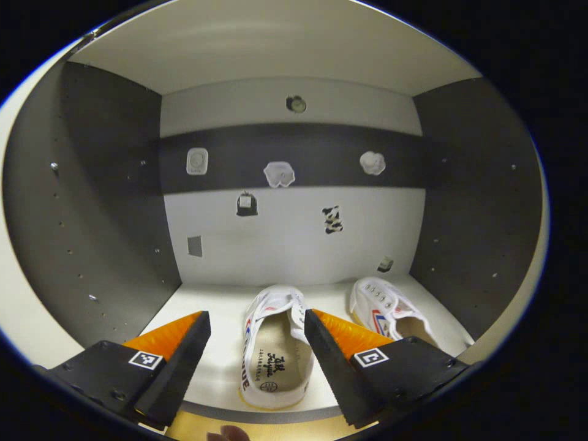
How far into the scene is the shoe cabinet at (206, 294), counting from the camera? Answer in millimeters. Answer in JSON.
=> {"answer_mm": 310}
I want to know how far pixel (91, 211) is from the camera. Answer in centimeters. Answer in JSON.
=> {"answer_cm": 12.4}
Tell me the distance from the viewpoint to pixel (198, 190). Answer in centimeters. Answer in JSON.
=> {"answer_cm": 28.7}
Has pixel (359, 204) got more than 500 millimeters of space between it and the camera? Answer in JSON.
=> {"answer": false}
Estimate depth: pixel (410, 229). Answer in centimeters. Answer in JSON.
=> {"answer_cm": 34.4}
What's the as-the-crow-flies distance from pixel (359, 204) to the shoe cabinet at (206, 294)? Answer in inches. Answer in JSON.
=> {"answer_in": 12.9}
